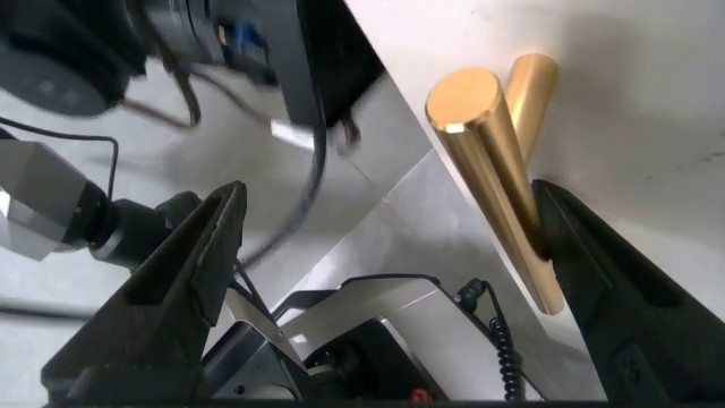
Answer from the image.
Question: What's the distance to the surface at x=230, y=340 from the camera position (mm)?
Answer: roughly 430 mm

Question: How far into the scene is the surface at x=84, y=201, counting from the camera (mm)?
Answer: roughly 427 mm

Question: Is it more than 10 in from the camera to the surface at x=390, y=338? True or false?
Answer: true

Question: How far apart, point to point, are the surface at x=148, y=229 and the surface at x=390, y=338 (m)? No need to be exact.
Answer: roughly 0.38 m

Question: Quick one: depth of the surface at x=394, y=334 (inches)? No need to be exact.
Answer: roughly 22 in

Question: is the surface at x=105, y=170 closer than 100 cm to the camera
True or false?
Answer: true

